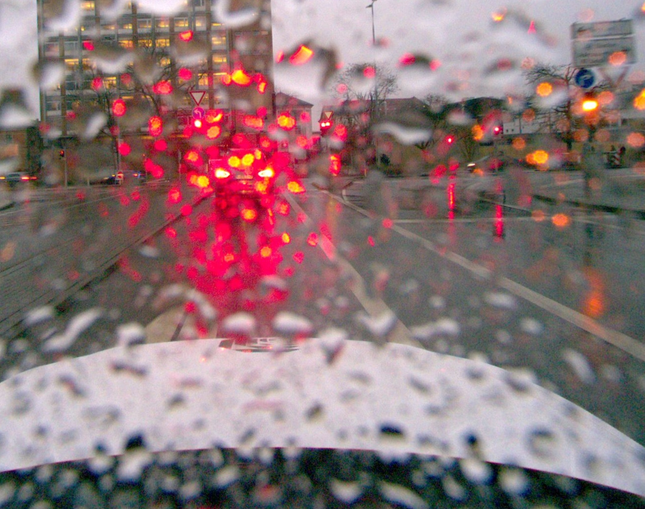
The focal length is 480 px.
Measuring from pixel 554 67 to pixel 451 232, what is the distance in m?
8.83

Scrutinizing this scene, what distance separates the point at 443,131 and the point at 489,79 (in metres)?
38.4

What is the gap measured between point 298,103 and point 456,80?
7.90 metres

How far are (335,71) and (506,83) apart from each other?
34.5 ft

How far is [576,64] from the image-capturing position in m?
14.7

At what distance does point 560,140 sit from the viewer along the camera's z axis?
15735 mm

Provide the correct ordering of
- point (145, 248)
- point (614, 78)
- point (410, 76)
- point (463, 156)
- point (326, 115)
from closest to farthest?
1. point (145, 248)
2. point (614, 78)
3. point (410, 76)
4. point (326, 115)
5. point (463, 156)

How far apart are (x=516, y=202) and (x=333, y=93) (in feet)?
38.3

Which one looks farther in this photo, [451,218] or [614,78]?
[614,78]

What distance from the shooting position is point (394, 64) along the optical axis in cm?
2078

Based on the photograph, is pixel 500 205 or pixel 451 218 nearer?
pixel 451 218

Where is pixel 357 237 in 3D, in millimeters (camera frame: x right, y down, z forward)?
(1464, -849, 22473)

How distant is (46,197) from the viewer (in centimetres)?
6127

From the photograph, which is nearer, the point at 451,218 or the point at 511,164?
the point at 451,218

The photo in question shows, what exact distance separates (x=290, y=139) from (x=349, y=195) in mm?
3732

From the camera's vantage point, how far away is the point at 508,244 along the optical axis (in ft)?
28.8

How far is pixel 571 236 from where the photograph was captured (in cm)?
1601

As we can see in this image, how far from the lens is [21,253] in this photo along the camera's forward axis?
24.0 feet

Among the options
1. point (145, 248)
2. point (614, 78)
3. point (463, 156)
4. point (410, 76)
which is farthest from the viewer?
point (463, 156)

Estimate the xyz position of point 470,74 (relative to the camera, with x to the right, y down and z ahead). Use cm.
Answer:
(482, -586, 1586)

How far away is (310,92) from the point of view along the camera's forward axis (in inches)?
958

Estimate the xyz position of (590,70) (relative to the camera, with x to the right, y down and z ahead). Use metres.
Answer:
(7.92, -5.47, 14.92)

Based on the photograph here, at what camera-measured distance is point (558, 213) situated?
1621 cm
